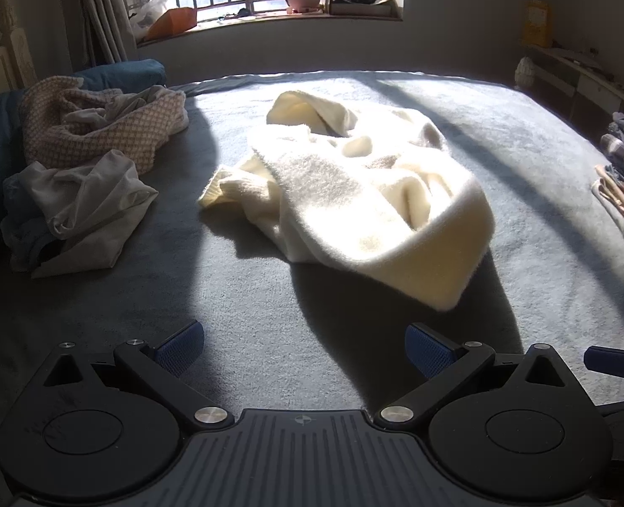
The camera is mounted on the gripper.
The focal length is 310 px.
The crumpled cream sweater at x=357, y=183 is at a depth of 29.6 cm.
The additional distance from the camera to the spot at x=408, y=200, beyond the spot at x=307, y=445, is 25.5 cm.
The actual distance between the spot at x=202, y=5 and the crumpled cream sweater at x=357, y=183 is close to 229.0 cm.
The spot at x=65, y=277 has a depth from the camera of 35.4 cm.
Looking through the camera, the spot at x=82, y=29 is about 88.2 cm away.
